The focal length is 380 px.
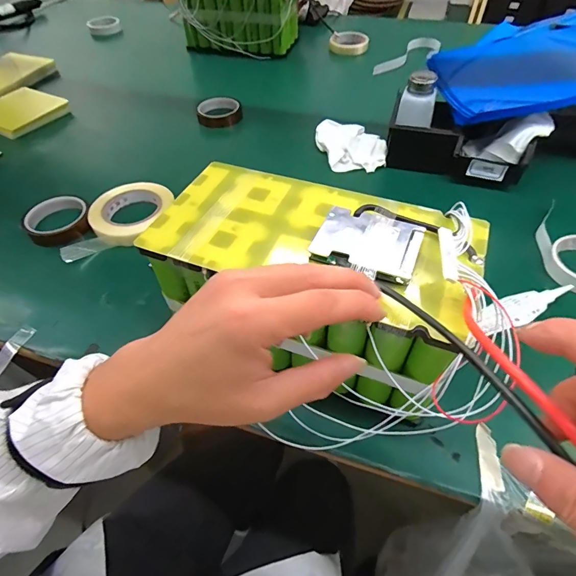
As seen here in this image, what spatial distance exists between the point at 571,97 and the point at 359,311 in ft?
1.842

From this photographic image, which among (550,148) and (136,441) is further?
(550,148)

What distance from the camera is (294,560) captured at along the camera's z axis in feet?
1.592

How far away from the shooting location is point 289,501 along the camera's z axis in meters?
0.603

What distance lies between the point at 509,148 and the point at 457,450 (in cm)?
44.7

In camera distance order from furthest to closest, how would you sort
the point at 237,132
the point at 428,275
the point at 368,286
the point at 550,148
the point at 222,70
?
1. the point at 222,70
2. the point at 237,132
3. the point at 550,148
4. the point at 428,275
5. the point at 368,286

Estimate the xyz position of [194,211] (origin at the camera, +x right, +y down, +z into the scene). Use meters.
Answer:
(-0.087, -0.072, 0.356)

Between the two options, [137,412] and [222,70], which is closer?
[137,412]

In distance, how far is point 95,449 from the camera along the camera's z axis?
216 mm

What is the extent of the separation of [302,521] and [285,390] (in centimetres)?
51.0

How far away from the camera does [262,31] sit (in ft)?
3.019

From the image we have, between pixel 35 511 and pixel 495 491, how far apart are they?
14.18 inches

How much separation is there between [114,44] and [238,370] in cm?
131.7

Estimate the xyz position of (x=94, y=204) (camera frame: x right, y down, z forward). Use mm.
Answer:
(-287, -124, 563)

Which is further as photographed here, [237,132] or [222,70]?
[222,70]

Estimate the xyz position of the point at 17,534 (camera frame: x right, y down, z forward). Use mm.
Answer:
(-181, 165, 254)

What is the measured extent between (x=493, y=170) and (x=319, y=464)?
53.2 centimetres

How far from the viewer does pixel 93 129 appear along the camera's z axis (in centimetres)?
83.7

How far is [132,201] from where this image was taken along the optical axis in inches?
23.66

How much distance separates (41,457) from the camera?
209 millimetres

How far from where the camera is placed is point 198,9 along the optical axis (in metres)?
0.933

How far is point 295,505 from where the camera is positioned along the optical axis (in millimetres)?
604

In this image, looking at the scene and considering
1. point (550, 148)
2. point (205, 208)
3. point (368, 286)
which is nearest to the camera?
point (368, 286)
